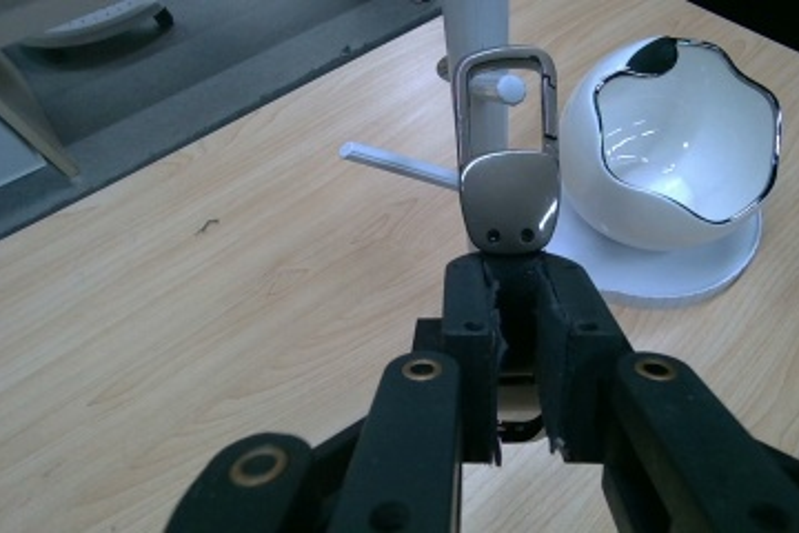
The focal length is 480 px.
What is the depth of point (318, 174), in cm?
40.0
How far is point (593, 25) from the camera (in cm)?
49.7
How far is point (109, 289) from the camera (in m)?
0.349
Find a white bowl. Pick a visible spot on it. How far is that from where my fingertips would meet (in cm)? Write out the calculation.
Where the fingertips would meet: pixel (503, 298), depth ≈ 11.4 cm
White bowl: pixel (671, 123), depth ≈ 34.1 cm
Ahead = object depth − fingertip depth = 34.1 − 11.4 = 22.7 cm
Right of the fingertips ≈ 13.9 cm
Down from the fingertips ≈ -11.0 cm
Total distance = √(ahead² + right² + down²) = √(22.7² + 13.9² + (-11.0)²) = 28.8 cm
